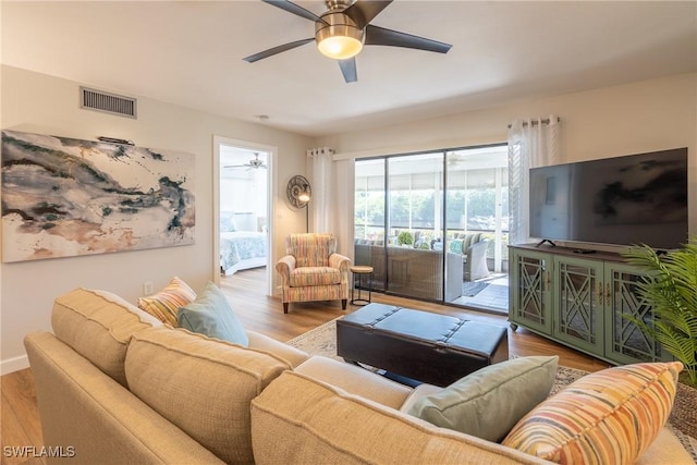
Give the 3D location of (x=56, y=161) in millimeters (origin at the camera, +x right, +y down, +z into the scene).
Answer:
(-2489, -603, 2752)

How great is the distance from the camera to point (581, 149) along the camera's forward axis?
11.0ft

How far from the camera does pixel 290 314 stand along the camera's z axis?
397 cm

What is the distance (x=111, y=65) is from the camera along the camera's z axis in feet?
8.55

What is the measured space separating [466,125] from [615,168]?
173 centimetres

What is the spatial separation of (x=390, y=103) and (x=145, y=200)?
283cm

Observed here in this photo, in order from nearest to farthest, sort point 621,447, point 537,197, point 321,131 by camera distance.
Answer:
1. point 621,447
2. point 537,197
3. point 321,131

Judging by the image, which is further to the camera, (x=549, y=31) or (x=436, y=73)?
(x=436, y=73)

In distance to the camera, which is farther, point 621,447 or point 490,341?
point 490,341

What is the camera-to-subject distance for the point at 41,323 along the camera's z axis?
2.76 metres

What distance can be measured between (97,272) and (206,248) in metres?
1.10

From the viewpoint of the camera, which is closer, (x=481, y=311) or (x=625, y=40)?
(x=625, y=40)

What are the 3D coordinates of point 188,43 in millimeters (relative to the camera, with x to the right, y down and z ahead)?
(-1121, -1331, 2271)

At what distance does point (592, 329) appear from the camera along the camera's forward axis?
2680 millimetres

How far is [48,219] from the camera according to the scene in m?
2.73

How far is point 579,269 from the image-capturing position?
110 inches

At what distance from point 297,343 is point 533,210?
279 centimetres

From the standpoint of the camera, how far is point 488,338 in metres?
2.10

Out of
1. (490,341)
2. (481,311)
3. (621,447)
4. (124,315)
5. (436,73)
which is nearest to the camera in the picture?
(621,447)

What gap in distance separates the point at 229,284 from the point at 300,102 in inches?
132

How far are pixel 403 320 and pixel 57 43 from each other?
3.15 m

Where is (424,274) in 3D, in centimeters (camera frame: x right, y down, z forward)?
(107, 60, 455)

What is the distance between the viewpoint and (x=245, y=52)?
2436 mm
